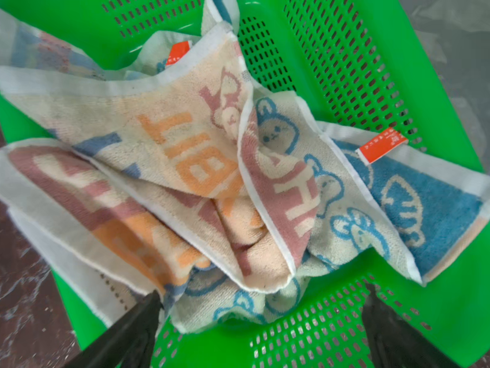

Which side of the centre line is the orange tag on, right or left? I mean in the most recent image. Right.
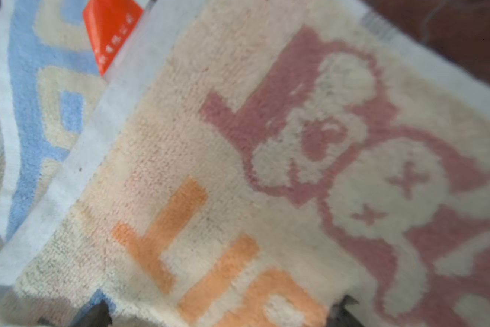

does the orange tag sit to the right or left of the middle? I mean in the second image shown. Left.
